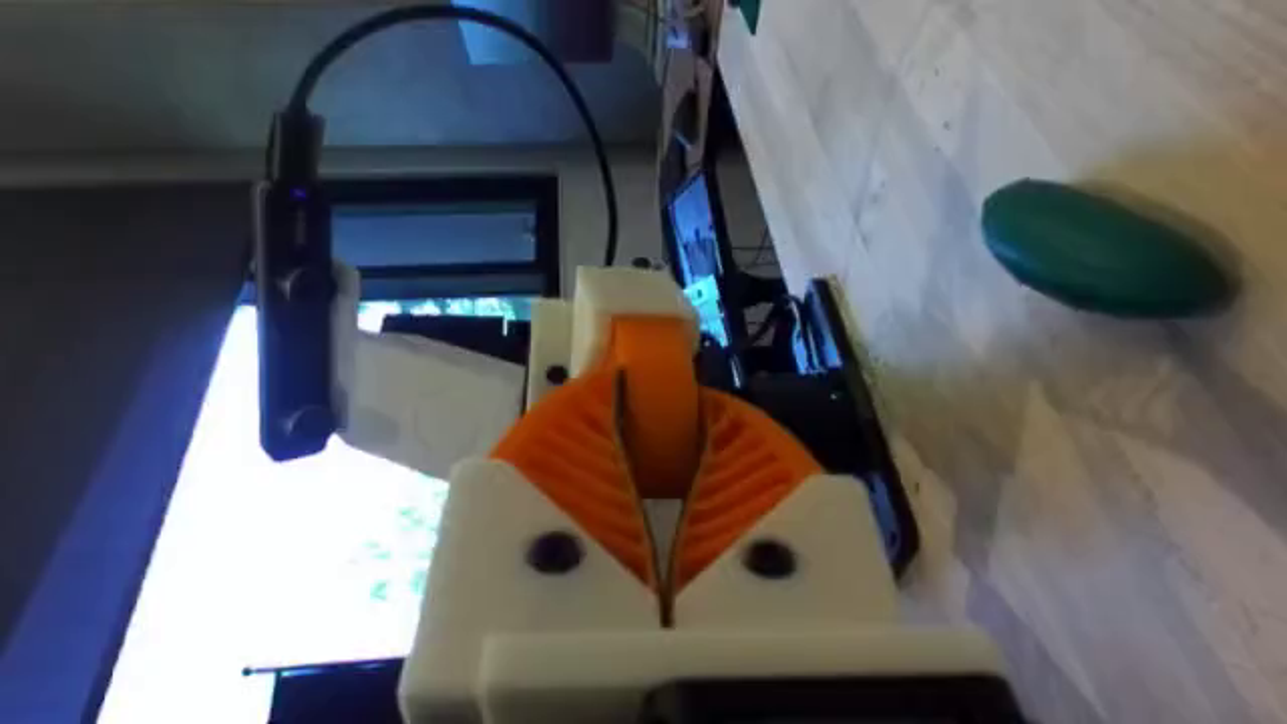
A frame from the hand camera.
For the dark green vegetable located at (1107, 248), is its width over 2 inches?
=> No
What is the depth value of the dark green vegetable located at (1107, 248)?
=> 7.9 inches
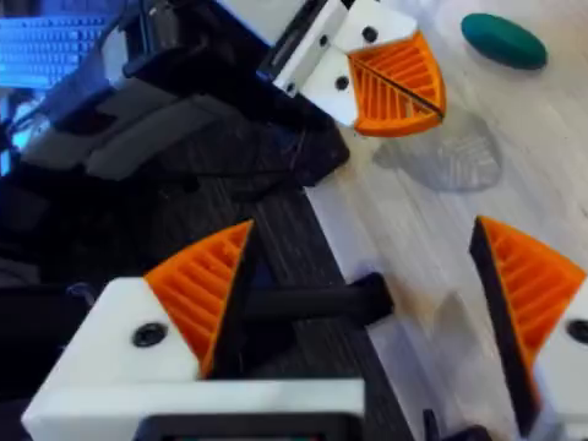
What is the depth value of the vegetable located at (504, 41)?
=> 16.4 inches
